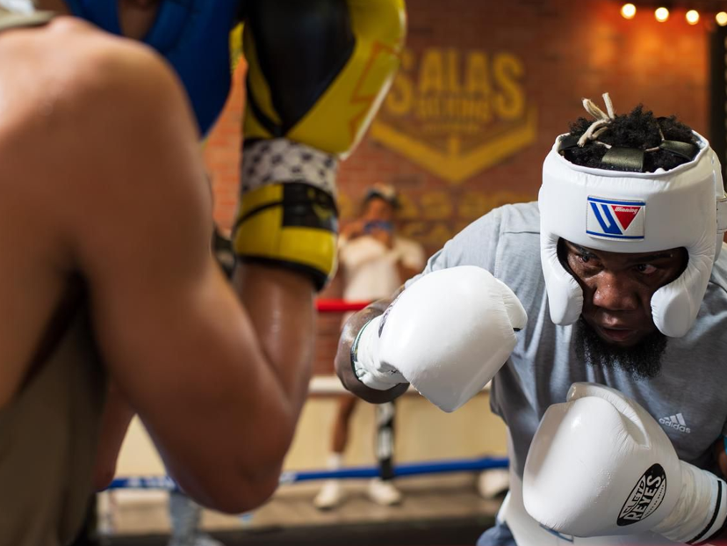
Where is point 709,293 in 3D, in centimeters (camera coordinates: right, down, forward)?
(52, 3, 121)

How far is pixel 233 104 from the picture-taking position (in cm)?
417

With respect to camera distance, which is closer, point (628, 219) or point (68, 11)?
point (68, 11)

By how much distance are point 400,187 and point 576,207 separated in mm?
3247

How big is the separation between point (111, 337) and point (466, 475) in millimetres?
3607

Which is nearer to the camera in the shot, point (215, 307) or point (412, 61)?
point (215, 307)

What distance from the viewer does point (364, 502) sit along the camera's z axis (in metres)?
3.79

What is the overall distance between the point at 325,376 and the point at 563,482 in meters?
2.99

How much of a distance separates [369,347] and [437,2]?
139 inches

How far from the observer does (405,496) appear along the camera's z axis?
3.84 meters

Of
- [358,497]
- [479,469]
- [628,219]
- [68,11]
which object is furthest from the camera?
[358,497]

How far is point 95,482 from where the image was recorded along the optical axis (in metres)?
0.88

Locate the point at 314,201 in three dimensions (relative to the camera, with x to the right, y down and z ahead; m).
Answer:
(-0.04, -0.07, 0.74)

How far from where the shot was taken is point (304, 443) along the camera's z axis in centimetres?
390

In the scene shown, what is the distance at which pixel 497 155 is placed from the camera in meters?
4.40

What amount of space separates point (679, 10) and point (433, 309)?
427 centimetres

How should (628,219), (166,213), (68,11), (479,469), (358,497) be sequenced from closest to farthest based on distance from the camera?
(166,213)
(68,11)
(628,219)
(479,469)
(358,497)

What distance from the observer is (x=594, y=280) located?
113cm

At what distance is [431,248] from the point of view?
169 inches

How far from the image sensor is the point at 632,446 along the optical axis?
1.08 m

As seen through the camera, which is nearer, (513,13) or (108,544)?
(108,544)

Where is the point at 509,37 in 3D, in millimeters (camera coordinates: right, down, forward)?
(804, -1294, 4422)

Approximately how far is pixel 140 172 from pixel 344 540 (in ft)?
9.67
